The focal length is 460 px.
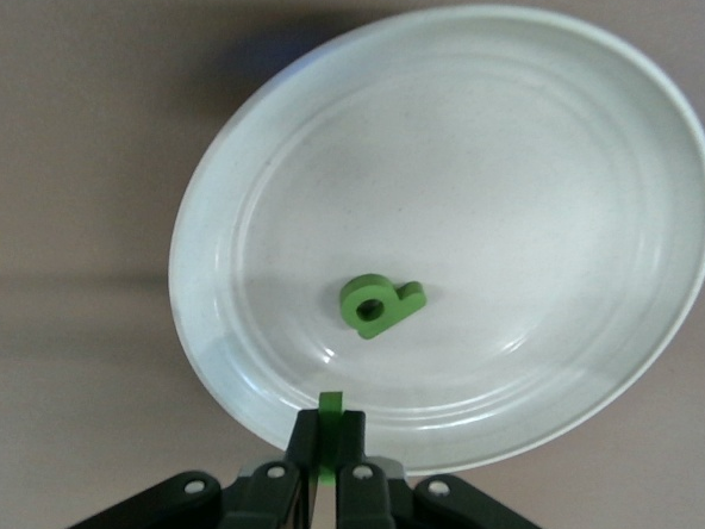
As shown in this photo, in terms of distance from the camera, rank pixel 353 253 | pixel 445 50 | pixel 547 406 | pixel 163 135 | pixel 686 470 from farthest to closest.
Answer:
1. pixel 686 470
2. pixel 547 406
3. pixel 353 253
4. pixel 163 135
5. pixel 445 50

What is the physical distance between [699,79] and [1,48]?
0.752 feet

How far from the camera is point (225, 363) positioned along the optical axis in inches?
7.38

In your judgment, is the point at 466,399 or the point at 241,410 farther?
the point at 466,399

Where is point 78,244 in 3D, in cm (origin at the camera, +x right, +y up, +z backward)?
(-10.4, 0.7, -17.7)

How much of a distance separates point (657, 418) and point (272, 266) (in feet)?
0.753

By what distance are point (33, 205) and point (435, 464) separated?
0.203 metres

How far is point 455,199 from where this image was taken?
173 mm

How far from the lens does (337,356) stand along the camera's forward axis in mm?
207

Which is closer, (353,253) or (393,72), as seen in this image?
(393,72)

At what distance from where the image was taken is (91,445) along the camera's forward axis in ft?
0.765

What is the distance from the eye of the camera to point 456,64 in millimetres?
143

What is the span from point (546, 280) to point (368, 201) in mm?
85

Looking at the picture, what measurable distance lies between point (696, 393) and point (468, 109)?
8.24 inches

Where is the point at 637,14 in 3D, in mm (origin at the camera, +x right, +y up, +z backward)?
(93, 81, -147)

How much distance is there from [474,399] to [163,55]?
0.193m

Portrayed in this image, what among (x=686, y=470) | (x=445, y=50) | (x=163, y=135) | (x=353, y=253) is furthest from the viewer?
(x=686, y=470)

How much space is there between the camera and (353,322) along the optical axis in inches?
7.50

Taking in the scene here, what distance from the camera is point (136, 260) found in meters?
0.182

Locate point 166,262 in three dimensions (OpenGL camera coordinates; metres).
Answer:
(-0.073, 0.001, -0.183)

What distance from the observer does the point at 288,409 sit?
0.209 m

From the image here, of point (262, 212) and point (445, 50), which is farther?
point (262, 212)

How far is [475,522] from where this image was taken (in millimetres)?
96
